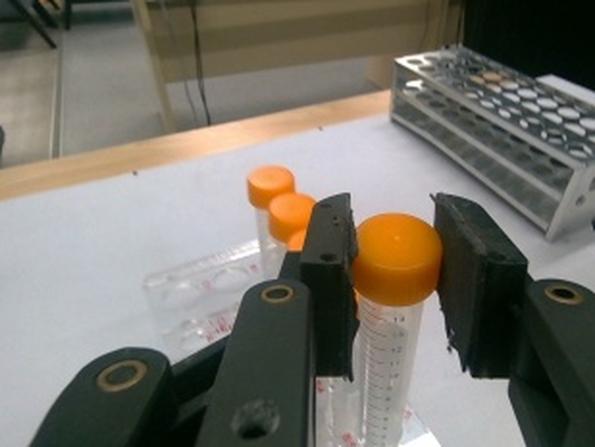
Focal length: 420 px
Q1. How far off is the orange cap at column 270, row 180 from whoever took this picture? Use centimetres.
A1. about 18.2 centimetres

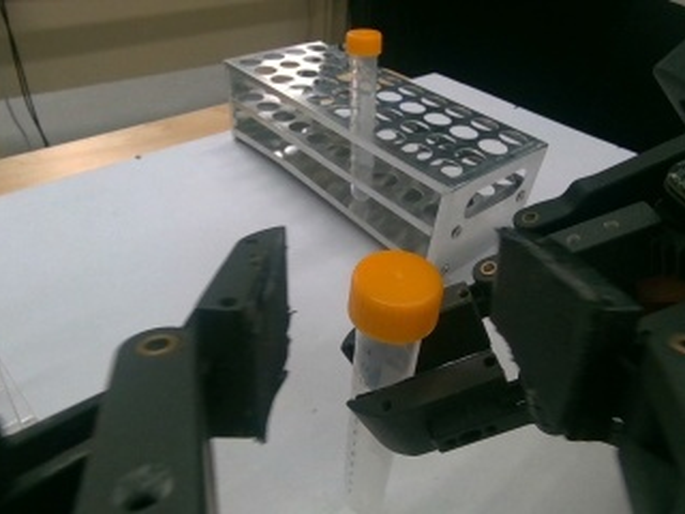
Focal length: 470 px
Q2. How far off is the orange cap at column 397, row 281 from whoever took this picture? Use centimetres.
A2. about 10.6 centimetres

